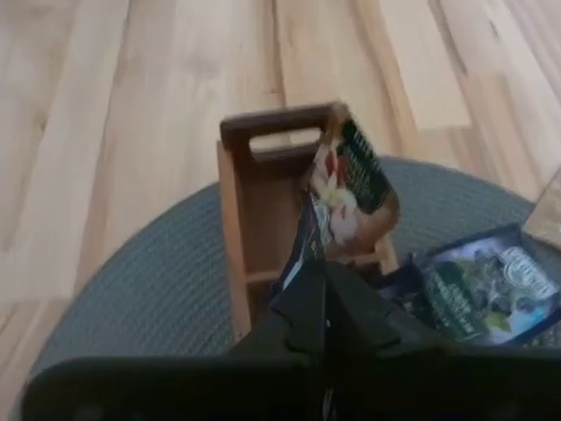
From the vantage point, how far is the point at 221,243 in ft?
0.769

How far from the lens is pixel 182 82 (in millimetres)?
304

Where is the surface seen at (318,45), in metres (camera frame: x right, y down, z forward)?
(0.032, -0.139, 0.319)

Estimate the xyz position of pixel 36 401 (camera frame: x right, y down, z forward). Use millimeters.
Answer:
(-23, 18, 35)

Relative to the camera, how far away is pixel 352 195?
7.40 inches

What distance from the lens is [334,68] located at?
0.305 m

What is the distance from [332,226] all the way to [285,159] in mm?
52

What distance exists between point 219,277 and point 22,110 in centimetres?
21.6

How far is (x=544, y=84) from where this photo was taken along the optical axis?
0.947 feet

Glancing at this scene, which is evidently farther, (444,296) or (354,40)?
(354,40)

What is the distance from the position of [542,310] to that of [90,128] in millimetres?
314

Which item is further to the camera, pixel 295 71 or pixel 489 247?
pixel 295 71

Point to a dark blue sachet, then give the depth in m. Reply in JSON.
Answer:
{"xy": [487, 292], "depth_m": 0.200}

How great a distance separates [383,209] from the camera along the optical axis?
17.0 centimetres

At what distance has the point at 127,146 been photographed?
0.276 m

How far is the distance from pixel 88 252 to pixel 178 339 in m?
0.083

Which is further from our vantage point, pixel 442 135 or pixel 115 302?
pixel 442 135

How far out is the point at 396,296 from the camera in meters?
0.161
